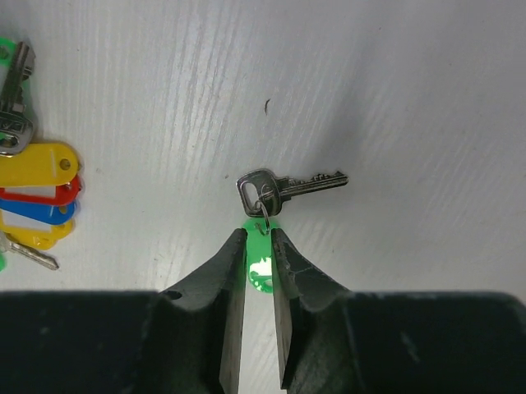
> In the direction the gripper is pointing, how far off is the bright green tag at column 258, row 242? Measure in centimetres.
Approximately 0.6 cm
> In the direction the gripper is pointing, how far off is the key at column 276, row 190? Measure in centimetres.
Approximately 1.8 cm
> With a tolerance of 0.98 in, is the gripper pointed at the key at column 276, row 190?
Yep
